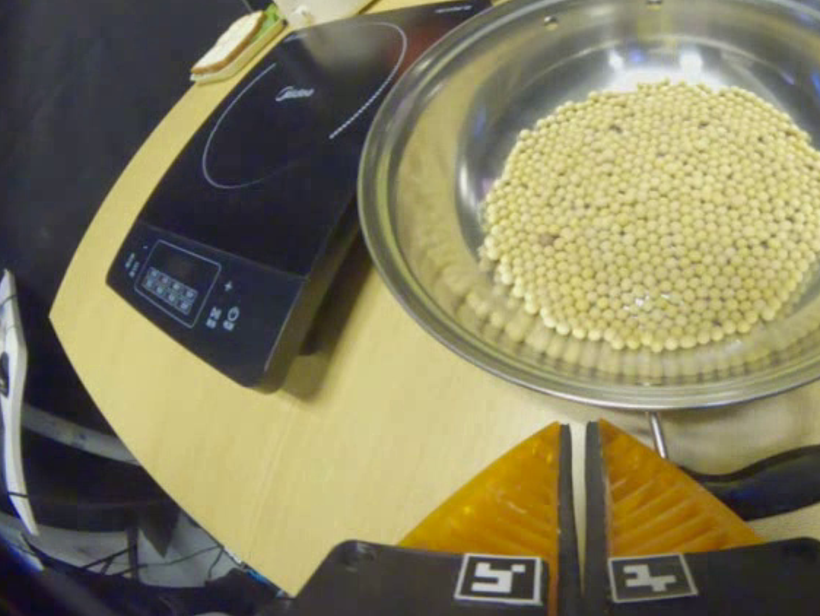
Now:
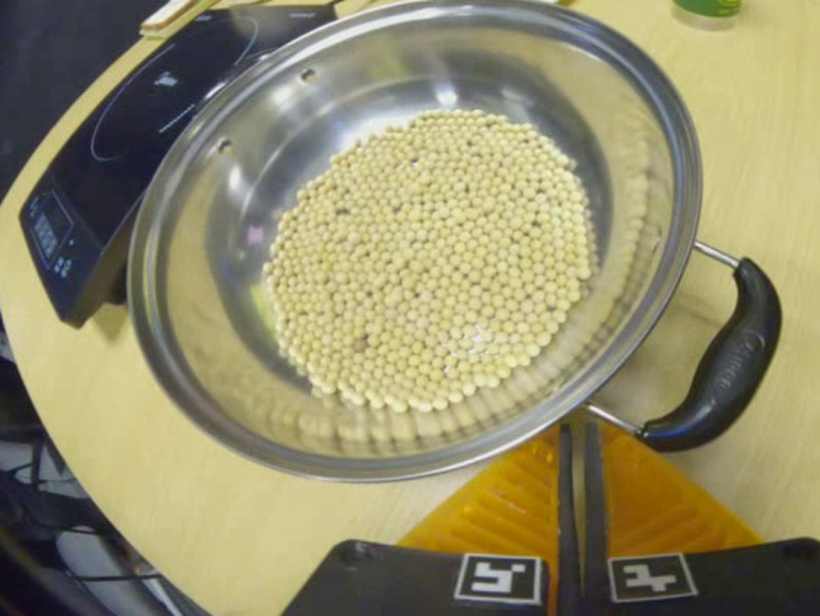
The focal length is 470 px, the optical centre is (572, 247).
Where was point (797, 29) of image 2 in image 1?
out of view
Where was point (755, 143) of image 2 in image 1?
out of view
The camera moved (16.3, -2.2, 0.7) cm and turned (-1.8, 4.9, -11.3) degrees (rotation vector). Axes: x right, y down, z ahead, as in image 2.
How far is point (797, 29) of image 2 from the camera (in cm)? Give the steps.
In image 1: out of view, so can't triangulate
Estimated depth ≈ 36.4 cm
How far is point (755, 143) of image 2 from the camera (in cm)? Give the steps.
In image 1: out of view, so can't triangulate
Estimated depth ≈ 28.2 cm
